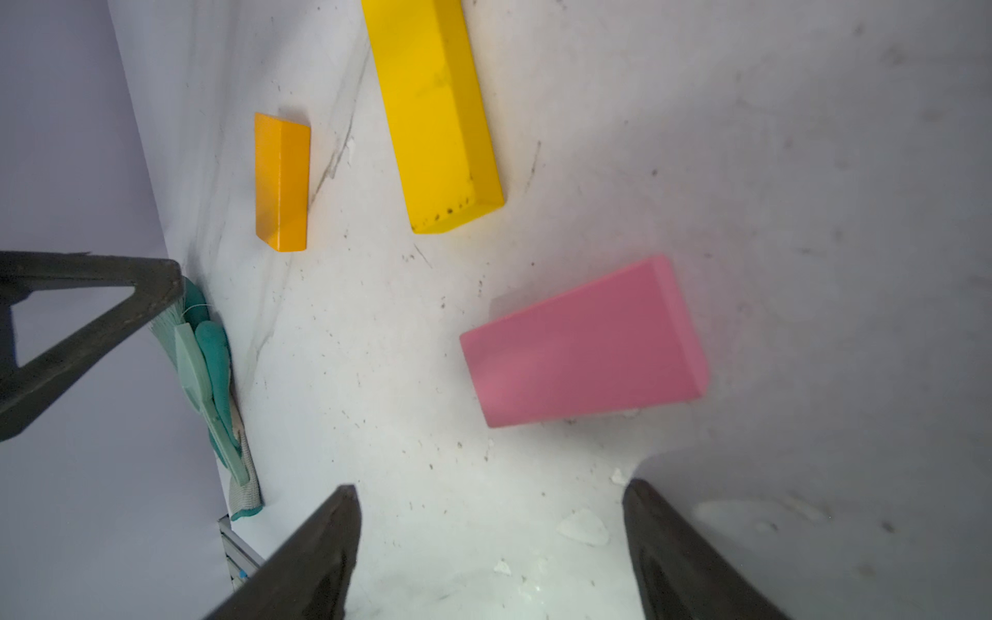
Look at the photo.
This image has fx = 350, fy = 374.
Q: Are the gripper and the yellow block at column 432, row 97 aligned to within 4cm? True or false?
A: false
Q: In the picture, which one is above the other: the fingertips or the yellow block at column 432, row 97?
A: the yellow block at column 432, row 97
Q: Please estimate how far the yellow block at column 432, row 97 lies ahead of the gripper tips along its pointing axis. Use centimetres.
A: 5.5cm
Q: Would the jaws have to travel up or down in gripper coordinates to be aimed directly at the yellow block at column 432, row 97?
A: up
